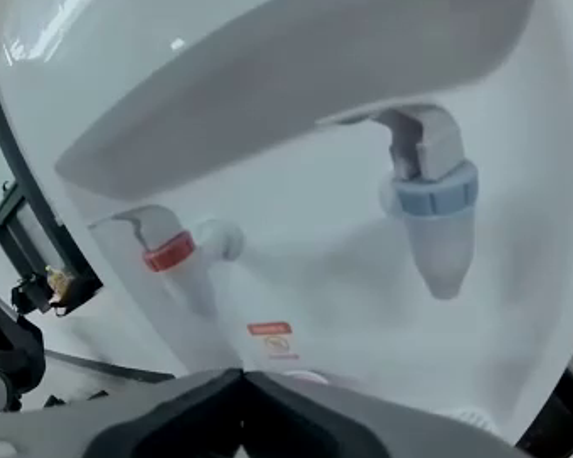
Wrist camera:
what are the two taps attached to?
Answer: they're attached to the front of a glossy white water dispenser.
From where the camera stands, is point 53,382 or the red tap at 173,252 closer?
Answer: the red tap at 173,252
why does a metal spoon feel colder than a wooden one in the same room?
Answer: metal conducts heat away from your hand faster than wood does.
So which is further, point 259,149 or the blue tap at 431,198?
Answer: point 259,149
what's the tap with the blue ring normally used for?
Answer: it's normally used to pour cold drinking water into a cup.
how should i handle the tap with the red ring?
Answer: carefully, the water may be scalding
